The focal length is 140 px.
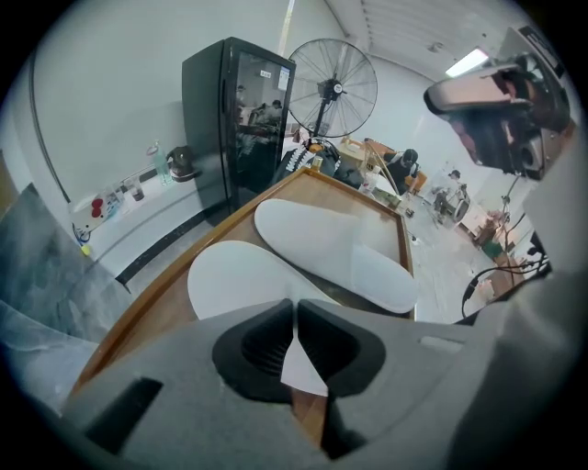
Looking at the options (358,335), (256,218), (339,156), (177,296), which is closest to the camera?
(358,335)

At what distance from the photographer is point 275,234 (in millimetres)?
188

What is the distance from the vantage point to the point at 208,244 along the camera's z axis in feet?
0.51

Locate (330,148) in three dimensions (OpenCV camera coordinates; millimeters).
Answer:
(182, -419, 621)

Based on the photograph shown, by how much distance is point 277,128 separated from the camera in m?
0.63

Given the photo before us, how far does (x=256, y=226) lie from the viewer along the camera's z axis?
0.636 ft

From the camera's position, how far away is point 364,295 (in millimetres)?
159

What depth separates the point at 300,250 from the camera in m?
0.17

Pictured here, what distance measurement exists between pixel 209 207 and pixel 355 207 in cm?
90.7

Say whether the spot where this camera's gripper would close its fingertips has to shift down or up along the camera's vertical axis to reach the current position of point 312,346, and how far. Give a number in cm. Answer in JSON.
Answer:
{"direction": "down", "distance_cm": 2.9}

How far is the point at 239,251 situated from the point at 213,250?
3.1 cm

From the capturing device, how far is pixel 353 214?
0.920ft

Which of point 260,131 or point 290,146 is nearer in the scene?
point 260,131

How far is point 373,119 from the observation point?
93.43 inches

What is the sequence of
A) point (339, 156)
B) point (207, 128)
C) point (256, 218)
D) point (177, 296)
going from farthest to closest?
1. point (339, 156)
2. point (207, 128)
3. point (256, 218)
4. point (177, 296)

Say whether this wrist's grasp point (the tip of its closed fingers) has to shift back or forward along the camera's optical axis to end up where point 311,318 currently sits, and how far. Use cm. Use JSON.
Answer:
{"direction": "back", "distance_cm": 2.6}

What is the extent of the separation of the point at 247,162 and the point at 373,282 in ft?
2.81

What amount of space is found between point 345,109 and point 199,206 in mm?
1330

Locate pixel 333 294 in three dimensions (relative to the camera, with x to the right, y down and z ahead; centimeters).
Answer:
(5.0, 8.0, 16.5)

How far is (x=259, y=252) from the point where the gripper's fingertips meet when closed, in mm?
76

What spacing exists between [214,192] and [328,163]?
610 mm

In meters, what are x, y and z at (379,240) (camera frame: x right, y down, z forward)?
(0.169, 0.017, 0.247)

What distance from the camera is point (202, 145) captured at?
52.7cm

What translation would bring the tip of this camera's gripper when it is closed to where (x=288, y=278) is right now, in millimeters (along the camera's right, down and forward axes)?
(-14, 0, 42)

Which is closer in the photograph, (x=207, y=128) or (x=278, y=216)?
(x=278, y=216)

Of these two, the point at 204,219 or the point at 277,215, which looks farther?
the point at 204,219

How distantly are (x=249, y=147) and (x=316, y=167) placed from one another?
0.58 meters
